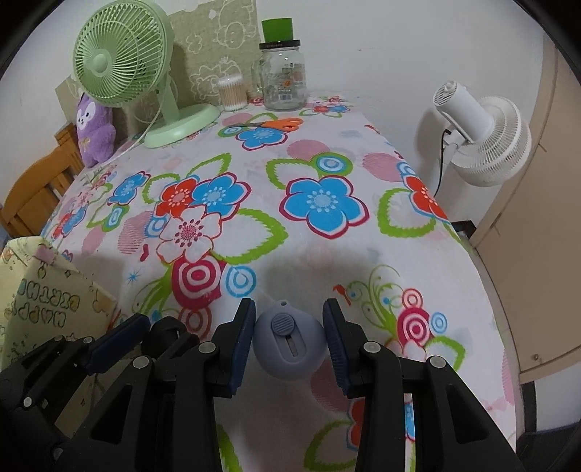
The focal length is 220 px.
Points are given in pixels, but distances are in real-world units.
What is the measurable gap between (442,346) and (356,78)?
586mm

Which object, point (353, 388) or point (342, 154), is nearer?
point (353, 388)

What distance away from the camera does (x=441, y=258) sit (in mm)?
160

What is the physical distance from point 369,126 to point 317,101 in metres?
0.154

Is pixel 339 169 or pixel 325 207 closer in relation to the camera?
pixel 325 207

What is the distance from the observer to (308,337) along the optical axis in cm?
11.1

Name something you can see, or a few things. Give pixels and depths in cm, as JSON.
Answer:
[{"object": "grey round gadget", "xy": [289, 343], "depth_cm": 11.0}]

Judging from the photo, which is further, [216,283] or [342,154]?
[342,154]

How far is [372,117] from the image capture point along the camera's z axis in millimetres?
514

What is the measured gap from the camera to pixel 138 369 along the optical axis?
0.059m

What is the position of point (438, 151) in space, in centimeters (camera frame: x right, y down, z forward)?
(52.4, -34.0, 59.7)

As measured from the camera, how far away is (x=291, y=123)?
319 millimetres

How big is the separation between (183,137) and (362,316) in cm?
40.7

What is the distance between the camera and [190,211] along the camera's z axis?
0.718ft

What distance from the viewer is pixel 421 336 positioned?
12.6 centimetres

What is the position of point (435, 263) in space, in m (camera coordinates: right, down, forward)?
(0.123, 0.013, 0.158)

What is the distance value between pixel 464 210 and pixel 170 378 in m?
1.283

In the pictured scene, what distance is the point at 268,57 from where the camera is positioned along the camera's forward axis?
28.3 cm
